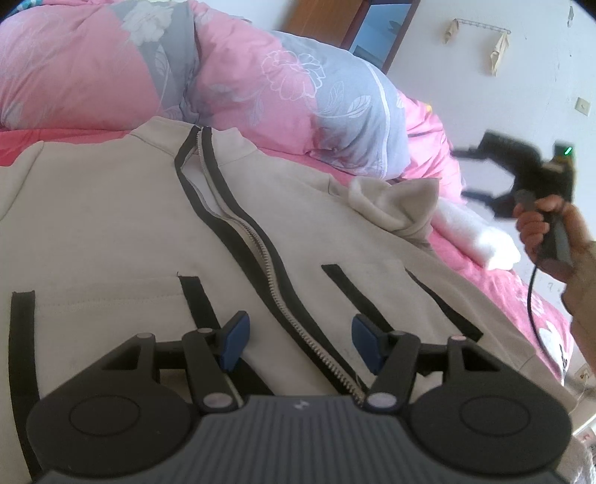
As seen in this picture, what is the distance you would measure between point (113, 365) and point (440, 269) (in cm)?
31.0

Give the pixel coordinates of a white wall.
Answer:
(521,93)

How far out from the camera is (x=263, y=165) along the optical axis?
371 millimetres

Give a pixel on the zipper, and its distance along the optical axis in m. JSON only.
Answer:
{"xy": [275, 290], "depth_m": 0.177}

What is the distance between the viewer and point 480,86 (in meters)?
1.142

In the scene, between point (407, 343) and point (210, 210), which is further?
point (210, 210)

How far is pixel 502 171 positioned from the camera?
1123 millimetres

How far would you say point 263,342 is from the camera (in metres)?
0.144

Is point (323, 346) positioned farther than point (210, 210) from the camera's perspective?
No

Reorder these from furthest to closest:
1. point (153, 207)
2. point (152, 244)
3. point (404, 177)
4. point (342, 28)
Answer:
1. point (342, 28)
2. point (404, 177)
3. point (153, 207)
4. point (152, 244)

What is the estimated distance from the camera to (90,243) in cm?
14.5

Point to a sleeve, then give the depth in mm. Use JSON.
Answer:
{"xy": [398, 207], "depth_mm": 353}

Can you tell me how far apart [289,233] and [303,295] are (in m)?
0.084

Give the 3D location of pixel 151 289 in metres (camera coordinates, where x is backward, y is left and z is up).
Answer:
(-0.142, 0.085, -0.020)

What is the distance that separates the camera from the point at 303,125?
485 mm

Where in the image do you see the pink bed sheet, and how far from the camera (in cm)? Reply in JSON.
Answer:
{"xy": [495, 283], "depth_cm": 41.4}

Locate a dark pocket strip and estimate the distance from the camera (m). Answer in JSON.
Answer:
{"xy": [195, 298], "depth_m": 0.152}

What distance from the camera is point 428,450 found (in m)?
0.042

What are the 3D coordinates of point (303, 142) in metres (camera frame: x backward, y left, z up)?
(-0.534, -0.010, 0.227)

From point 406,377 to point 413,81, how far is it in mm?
2070

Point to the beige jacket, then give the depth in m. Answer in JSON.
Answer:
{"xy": [111, 223], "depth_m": 0.170}

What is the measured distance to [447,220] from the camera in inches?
20.85

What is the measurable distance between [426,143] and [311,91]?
1.263 ft
